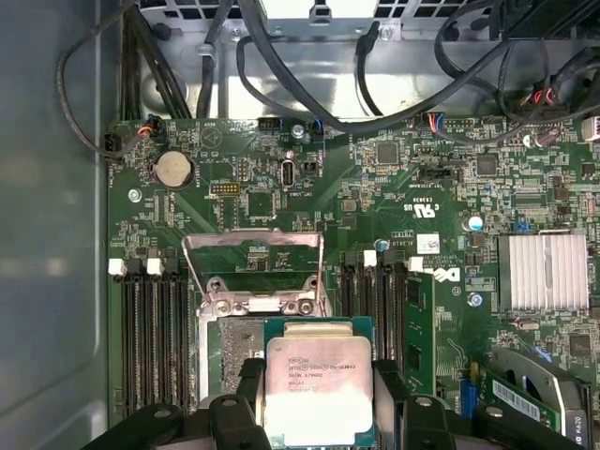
Of the surface at (x=274, y=384) and the surface at (x=96, y=16), the one in front from the camera's view is the surface at (x=274, y=384).
Measured from the camera, the surface at (x=448, y=277) is 8 in away.
The surface at (x=310, y=413) is at a depth of 6 in.
The camera depth at the surface at (x=524, y=416) is 4 in.
In this image, the depth of the surface at (x=306, y=124) is roughly 9 in.
